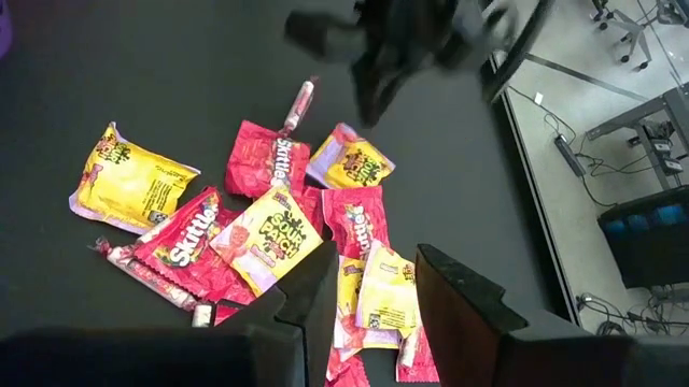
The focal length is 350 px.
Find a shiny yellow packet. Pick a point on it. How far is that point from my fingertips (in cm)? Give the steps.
Where the fingertips would meet: at (382, 253), depth ≈ 10.9 cm
Shiny yellow packet: at (389, 302), depth ≈ 31.7 cm
Ahead = object depth - fingertip depth = 31.7 - 10.9 = 20.8 cm
Right of the fingertips ≈ 2.7 cm
Down from the fingertips ≈ 8.0 cm
Total distance = √(ahead² + right² + down²) = √(20.8² + 2.7² + 8.0²) = 22.4 cm
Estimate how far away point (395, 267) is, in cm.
34.0
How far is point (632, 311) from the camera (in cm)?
195.5
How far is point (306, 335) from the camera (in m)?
0.062
